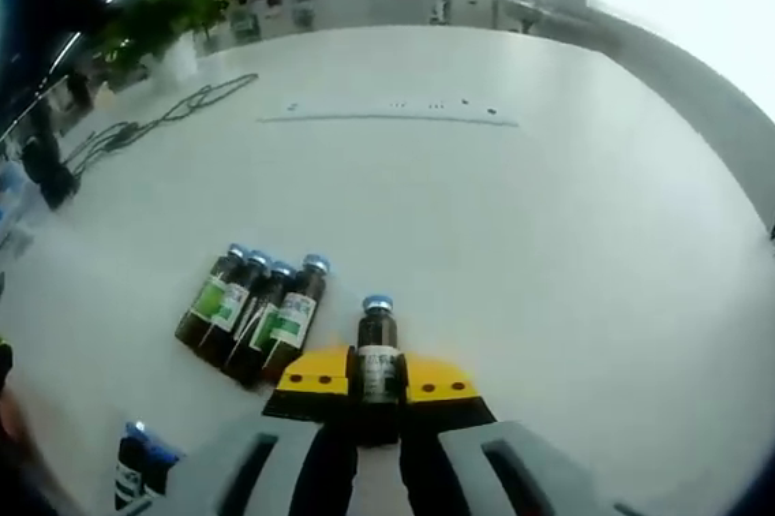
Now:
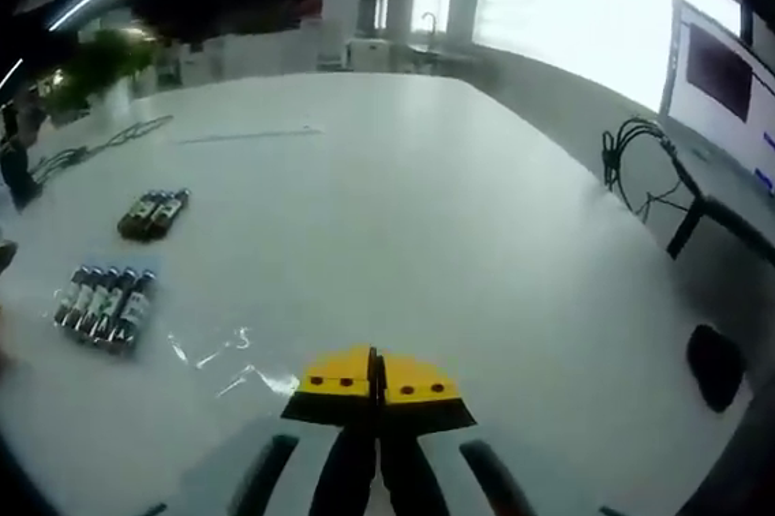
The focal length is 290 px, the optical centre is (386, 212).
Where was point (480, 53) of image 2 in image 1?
[599, 21]
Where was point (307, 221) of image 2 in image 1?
[592, 354]
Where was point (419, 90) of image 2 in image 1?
[580, 64]
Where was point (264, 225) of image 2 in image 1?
[523, 371]
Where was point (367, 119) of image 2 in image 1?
[562, 106]
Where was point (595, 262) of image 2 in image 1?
out of view
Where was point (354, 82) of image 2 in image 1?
[497, 42]
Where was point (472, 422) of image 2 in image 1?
on the gripper
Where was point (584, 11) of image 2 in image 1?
out of view
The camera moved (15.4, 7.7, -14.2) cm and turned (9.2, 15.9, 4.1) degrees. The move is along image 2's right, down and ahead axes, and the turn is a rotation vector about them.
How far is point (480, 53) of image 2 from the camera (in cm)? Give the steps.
In image 1: (599, 21)
Lens distortion: too large to triangulate
Estimated depth: about 155.9 cm
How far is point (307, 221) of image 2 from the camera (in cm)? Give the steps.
In image 1: (592, 354)
Lens distortion: too large to triangulate
Estimated depth: about 26.4 cm
